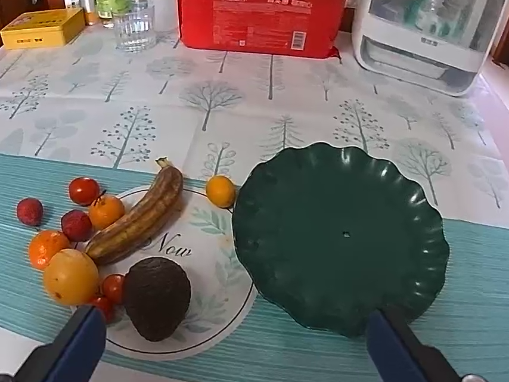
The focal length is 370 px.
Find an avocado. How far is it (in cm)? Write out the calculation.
Location: (157, 288)
Endpoints: (138, 261), (176, 328)
Size in the image = sqrt((176 - 138)^2 + (328 - 261)^2) = 77 px
Physical size: about 6.6 cm
Distance from the camera = focal length * physical size / size in the image = 370 * 6.6 / 77 = 31.7 cm
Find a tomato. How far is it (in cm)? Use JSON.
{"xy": [84, 191], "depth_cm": 38.8}
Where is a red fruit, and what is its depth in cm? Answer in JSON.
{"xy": [77, 226], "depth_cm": 35.7}
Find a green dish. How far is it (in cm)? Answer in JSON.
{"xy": [339, 237], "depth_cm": 38.3}
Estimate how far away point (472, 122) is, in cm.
55.5
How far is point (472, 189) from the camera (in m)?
0.45
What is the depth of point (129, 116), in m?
0.51
